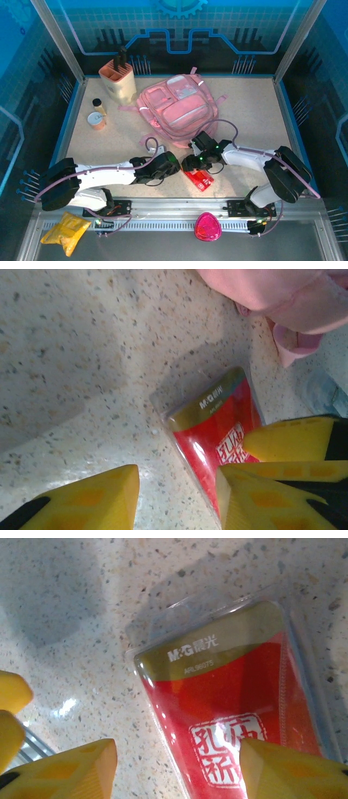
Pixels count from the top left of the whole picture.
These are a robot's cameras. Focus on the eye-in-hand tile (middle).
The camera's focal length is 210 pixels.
<question>What's the move from fingertips to the pink strap at (296, 345), per gripper axis, in m? Roughly is fine.</question>
<answer>The fingertips need to go 0.12 m right, 0.02 m up and 0.16 m forward.</answer>
